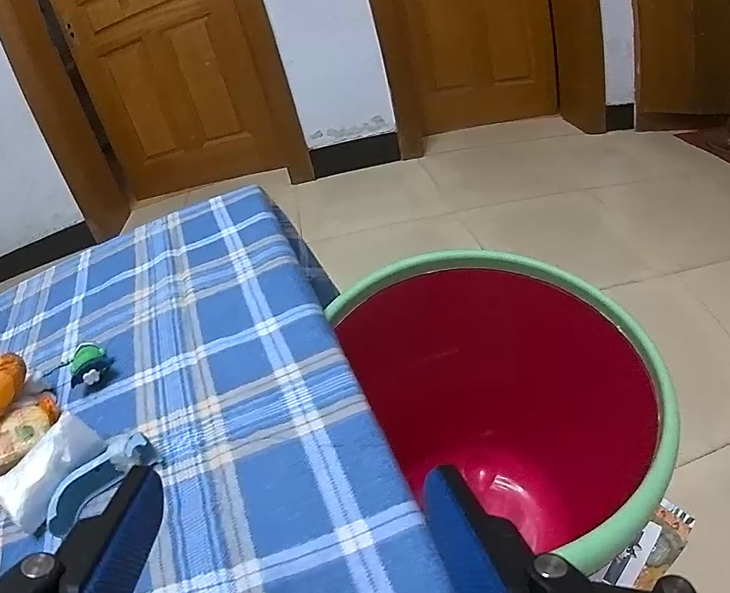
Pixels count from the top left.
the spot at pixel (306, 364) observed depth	26 cm
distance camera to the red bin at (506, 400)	41 cm
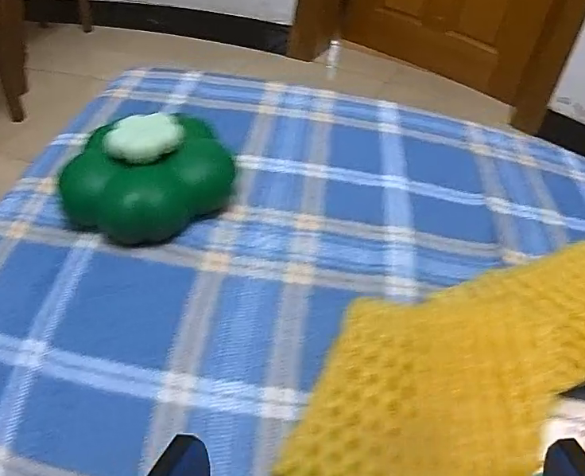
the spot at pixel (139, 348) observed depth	19 cm
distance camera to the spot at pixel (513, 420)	12 cm
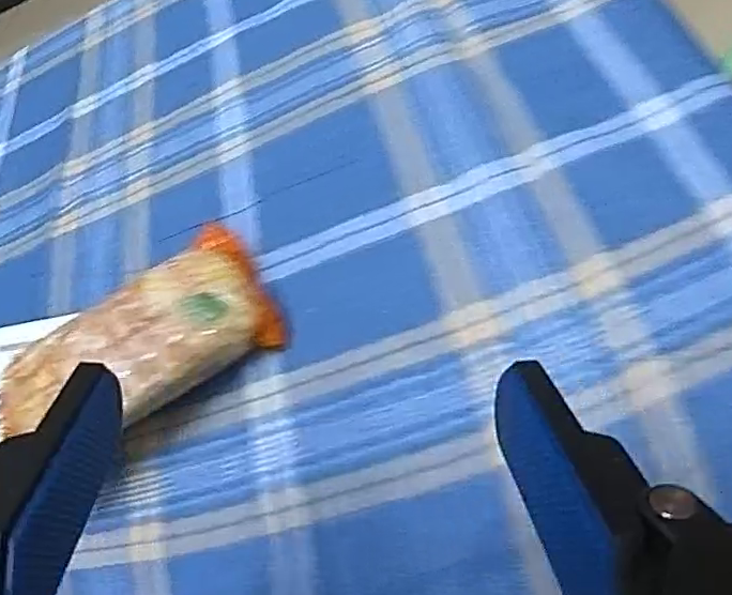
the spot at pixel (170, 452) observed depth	20 cm
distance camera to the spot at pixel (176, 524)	19 cm
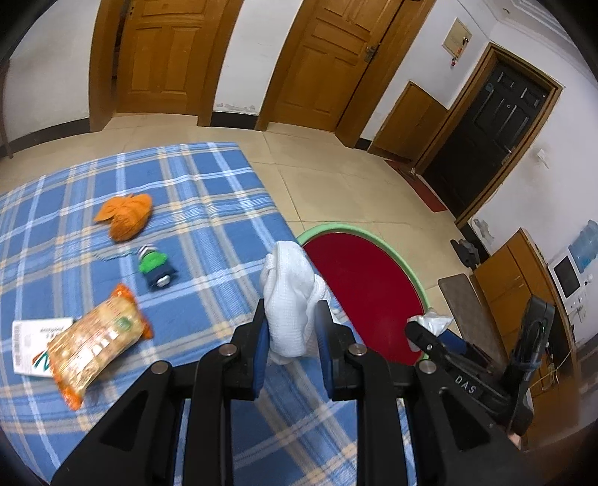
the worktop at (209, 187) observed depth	27 cm
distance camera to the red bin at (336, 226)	34 cm
